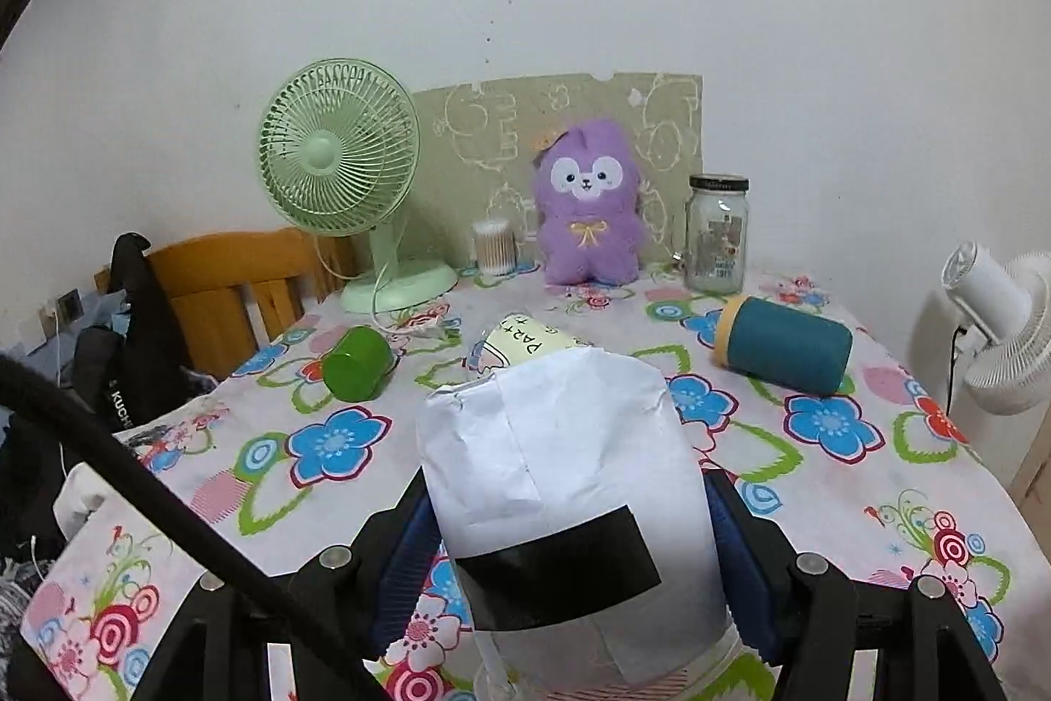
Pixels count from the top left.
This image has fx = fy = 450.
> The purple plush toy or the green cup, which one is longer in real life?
the purple plush toy
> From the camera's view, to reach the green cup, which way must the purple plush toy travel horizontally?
left
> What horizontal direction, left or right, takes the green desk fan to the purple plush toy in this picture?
right
